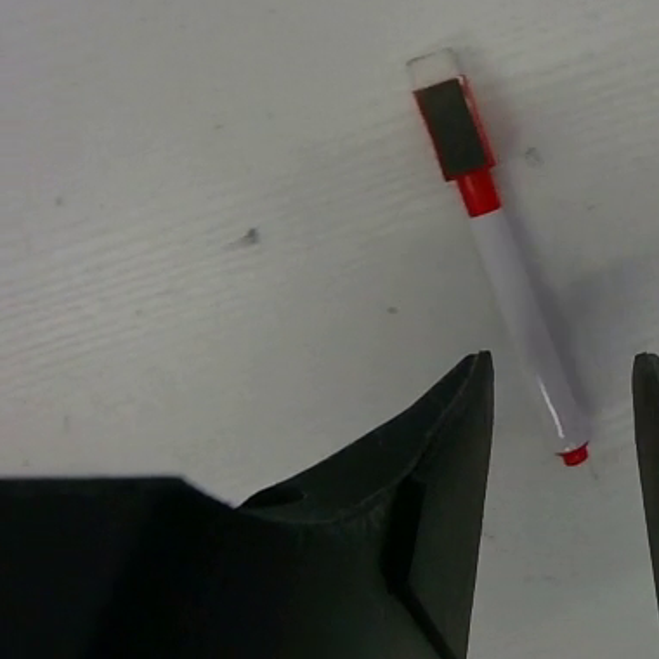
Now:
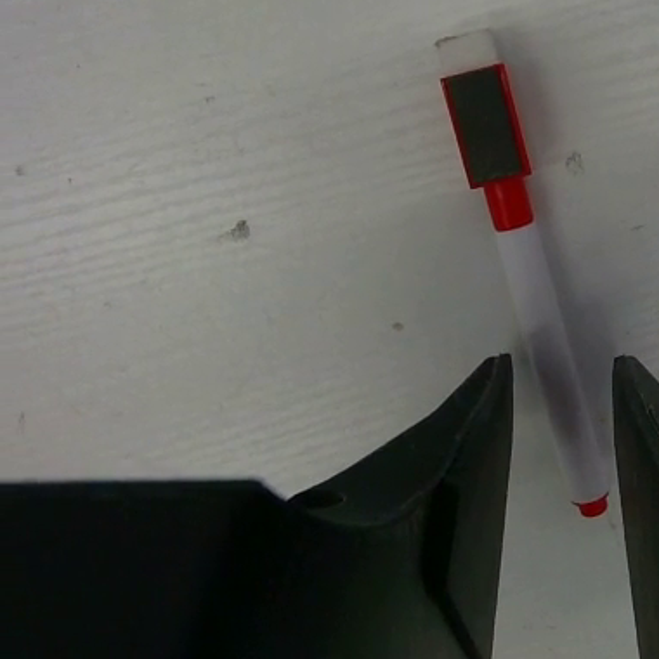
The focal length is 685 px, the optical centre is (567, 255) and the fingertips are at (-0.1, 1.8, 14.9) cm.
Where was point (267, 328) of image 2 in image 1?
[278, 322]
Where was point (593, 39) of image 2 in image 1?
[540, 51]
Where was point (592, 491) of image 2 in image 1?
[573, 441]
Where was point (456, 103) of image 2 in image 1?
[428, 111]
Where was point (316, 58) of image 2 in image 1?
[307, 85]
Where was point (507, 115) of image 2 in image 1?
[470, 117]
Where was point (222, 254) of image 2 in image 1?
[236, 258]
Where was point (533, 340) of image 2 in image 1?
[508, 308]
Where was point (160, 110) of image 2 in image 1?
[177, 139]
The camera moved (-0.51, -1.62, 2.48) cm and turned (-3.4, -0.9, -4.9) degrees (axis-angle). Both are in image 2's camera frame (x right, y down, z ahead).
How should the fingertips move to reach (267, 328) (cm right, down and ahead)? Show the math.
Same point in image 1: (278, 322)
Lens distortion: small
Corrected for the turn = (278, 322) rotated by (3.4, 0.9, 4.9) degrees = (289, 257)
Disparity in y = 257 − 328 = -71 px
Pixels from centre = 257 − 255 = 2 px
Depth = (focal length × move down − pixels from centre × move ahead) ÷ disparity = (685 × (-1.62) − 2 × 2.48) ÷ (-71) = (-1109.7 − 4.96) ÷ (-71) = -1114.66 ÷ (-71) = 15.7 cm
Right of the camera = (x − centre x) × depth ÷ focal length = (267 − 567) × 15.7 ÷ 685 = -6.9 cm
Down from the camera = (y − centre y) × depth ÷ focal length = (328 − 255) × 15.7 ÷ 685 = 1.7 cm
From the fingertips = (right, down, depth) − fingertips = (-6.9, 1.7, 15.7) − (-0.1, 1.8, 14.9) = (-6.8, -0.1, 0.8) cm
Would the fingertips close on that exact spot? no
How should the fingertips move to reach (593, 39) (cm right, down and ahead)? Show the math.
Same point in image 1: (540, 51)
Lens distortion: small
Corrected for the turn = (540, 51) rotated by (3.4, 0.9, 4.9) degrees = (570, 5)
Disparity in y = 5 − 39 = -34 px
Pixels from centre = 5 − 255 = -250 px
Depth = (focal length × move down − pixels from centre × move ahead) ÷ disparity = (685 × (-1.62) − (-250) × 2.48) ÷ (-34) = (-1109.7 − (-620)) ÷ (-34) = -489.7 ÷ (-34) = 14.4 cm
Right of the camera = (x − centre x) × depth ÷ focal length = (593 − 567) × 14.4 ÷ 685 = 0.5 cm
Down from the camera = (y − centre y) × depth ÷ focal length = (39 − 255) × 14.4 ÷ 685 = -4.5 cm
From the fingertips = (right, down, depth) − fingertips = (0.5, -4.5, 14.4) − (-0.1, 1.8, 14.9) = (0.6, -6.3, -0.5) cm
Would the fingertips close on that exact spot? no
